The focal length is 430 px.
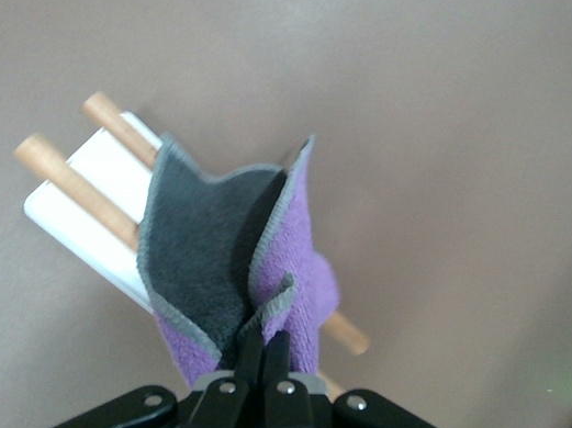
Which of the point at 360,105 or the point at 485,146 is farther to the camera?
the point at 485,146

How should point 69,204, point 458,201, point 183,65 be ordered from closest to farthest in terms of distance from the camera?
point 69,204
point 183,65
point 458,201

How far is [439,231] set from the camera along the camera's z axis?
45.1 centimetres

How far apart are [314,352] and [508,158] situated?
41.9cm

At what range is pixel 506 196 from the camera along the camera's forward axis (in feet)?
1.59

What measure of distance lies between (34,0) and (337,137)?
0.27 metres

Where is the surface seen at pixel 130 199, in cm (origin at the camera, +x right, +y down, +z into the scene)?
(-12.4, -1.2, 33.9)

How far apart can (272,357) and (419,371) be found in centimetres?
35.4

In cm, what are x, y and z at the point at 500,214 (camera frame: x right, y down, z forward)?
(24.5, 0.1, 48.1)

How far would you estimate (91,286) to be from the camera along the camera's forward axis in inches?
13.17

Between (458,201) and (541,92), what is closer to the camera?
(458,201)

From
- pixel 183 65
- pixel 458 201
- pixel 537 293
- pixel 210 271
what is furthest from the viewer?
pixel 537 293

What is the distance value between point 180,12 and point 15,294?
0.26 meters

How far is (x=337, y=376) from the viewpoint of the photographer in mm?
409

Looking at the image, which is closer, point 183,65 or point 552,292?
point 183,65

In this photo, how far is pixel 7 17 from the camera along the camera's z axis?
12.41 inches

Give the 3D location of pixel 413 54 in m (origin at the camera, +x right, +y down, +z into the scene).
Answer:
(0.134, -0.168, 0.442)

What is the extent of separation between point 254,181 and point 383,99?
0.23m

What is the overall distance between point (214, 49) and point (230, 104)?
0.161 ft

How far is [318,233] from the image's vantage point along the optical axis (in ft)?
1.32

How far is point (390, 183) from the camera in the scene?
0.43 m

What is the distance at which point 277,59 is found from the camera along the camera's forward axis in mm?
389

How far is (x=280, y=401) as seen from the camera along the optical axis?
0.370 ft
